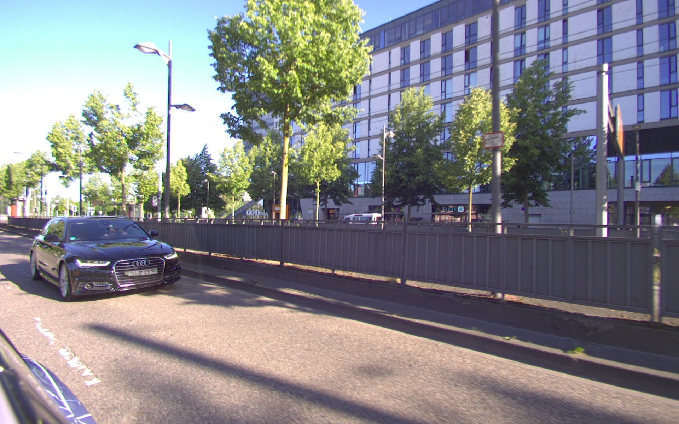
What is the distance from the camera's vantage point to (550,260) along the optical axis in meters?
4.08

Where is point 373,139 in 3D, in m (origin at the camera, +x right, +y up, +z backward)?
(5.68, 9.98, -50.76)

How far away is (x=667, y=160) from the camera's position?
30925 millimetres

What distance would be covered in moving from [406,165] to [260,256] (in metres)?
28.9

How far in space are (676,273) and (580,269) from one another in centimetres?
76

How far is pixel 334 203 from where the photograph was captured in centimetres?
5546

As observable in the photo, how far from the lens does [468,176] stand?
16040mm

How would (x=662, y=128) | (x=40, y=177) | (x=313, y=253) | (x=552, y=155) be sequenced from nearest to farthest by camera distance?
(x=313, y=253) → (x=552, y=155) → (x=40, y=177) → (x=662, y=128)

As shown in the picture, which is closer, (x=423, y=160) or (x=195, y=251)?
(x=195, y=251)

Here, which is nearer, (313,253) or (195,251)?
(313,253)

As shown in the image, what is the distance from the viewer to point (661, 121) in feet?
100

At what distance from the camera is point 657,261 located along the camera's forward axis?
135 inches

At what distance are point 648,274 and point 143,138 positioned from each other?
58.1 feet

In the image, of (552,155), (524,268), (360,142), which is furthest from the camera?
(360,142)

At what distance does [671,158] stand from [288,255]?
127 feet

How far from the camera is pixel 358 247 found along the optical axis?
592 cm

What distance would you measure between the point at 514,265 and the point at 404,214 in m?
43.3

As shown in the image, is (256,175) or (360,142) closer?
(256,175)

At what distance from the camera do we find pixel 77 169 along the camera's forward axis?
22.2 metres

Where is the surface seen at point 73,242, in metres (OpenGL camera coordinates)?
(-5.26, -0.62, -7.10)

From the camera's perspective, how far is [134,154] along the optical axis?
14.8 metres

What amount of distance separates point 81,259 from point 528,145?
25.2m

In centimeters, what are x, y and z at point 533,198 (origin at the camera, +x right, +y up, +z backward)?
(1524, 89, -2705)
